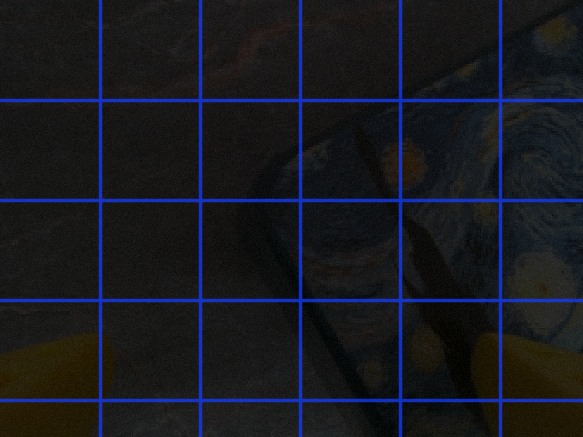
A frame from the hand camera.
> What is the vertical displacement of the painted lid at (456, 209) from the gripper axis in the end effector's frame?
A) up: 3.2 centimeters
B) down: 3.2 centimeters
A)
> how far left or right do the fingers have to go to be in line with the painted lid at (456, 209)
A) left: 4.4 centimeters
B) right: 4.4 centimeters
B)
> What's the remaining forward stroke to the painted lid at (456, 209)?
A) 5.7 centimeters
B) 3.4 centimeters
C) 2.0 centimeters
C)
